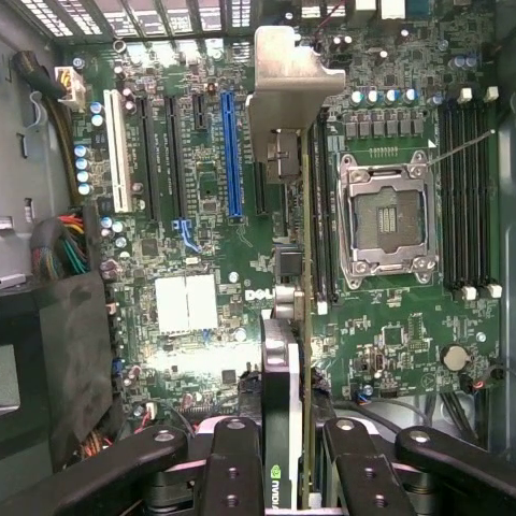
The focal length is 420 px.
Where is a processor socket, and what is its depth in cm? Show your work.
Position in the image: (386, 201)
Opposite edges: (384, 165), (389, 273)
Size in pixels = √((389 - 384)² + (273 - 165)²) = 108 px
Actual size ≈ 8.2 cm
Distance = focal length · actual size / size in pixels = 420 · 8.2 / 108 = 31.9 cm
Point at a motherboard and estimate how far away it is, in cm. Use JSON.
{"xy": [202, 235], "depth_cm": 31.9}
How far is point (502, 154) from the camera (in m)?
0.325
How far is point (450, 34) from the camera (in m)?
0.317
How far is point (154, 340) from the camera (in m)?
0.326
